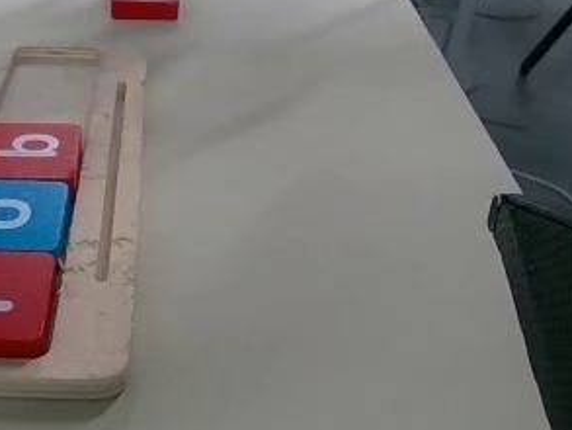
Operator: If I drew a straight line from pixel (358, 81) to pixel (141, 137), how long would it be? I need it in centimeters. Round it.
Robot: Around 11 centimeters, point to point.
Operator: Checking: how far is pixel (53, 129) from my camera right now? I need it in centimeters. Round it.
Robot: I'd estimate 25 centimeters.
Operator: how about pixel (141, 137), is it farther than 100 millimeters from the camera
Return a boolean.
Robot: true
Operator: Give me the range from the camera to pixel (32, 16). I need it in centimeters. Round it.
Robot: About 35 centimeters from the camera.
